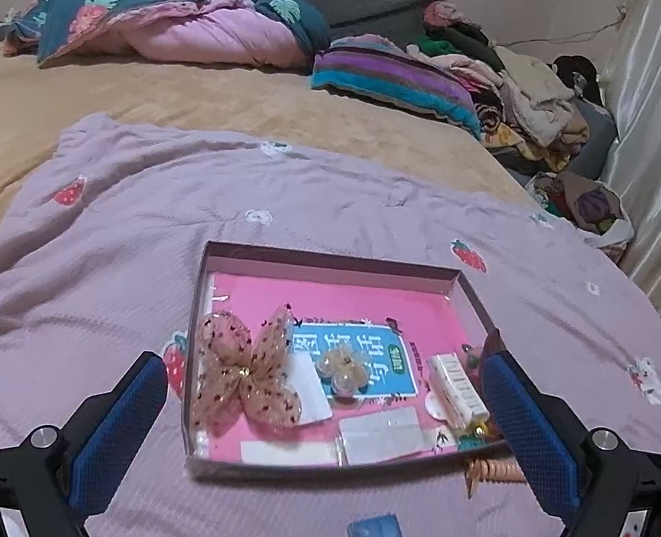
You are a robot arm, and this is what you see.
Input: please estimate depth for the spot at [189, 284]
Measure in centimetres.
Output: It's 36.1 centimetres away.
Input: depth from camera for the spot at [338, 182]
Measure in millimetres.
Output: Somewhere near 618 millimetres.
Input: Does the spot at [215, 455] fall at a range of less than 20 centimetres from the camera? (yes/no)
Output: no
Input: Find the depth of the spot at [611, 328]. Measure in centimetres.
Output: 50.1 centimetres from the camera.
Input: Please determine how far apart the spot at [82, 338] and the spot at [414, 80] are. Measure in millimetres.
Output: Close to 1189 millimetres.
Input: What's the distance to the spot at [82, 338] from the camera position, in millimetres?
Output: Its depth is about 279 millimetres.
